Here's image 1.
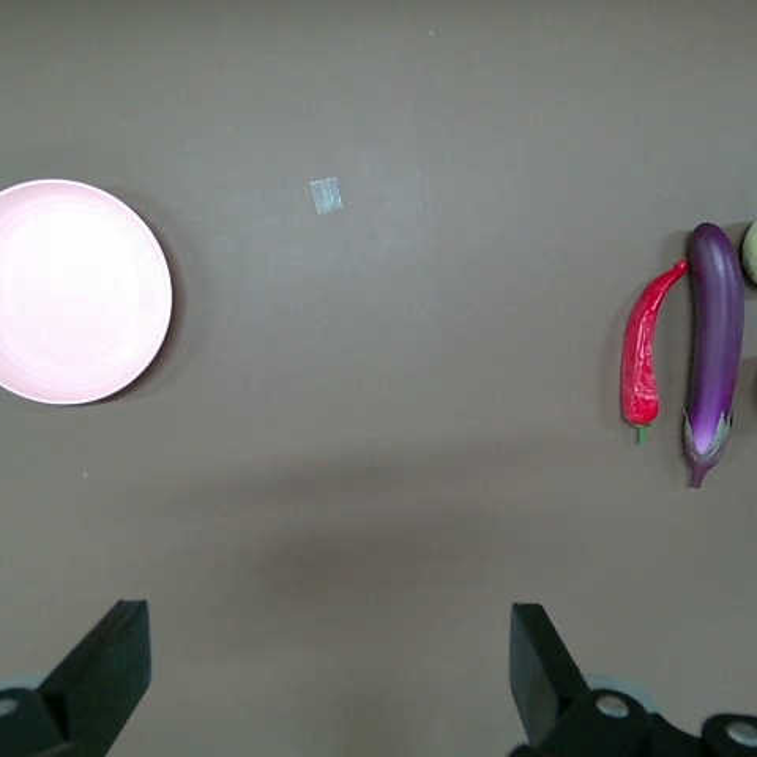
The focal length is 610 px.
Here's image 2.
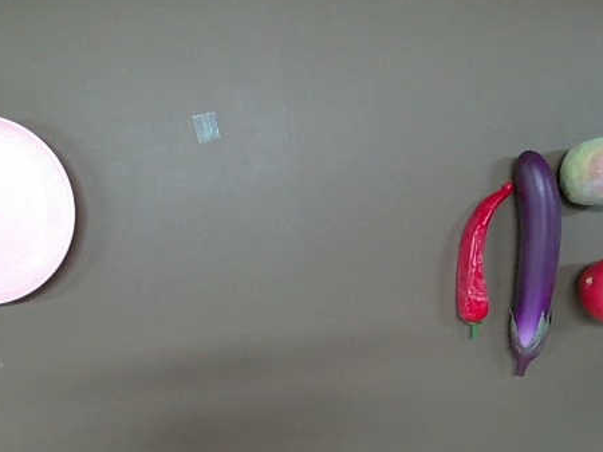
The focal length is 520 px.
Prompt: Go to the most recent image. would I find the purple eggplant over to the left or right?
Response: Right.

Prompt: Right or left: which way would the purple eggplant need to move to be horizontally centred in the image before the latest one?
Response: Left.

